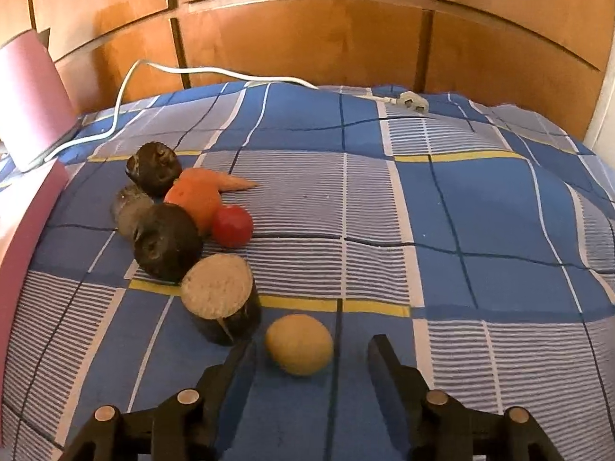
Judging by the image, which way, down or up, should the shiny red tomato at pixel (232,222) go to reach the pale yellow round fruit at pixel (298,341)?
Down.
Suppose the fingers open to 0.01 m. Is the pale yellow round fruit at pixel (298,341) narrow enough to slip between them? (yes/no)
No.
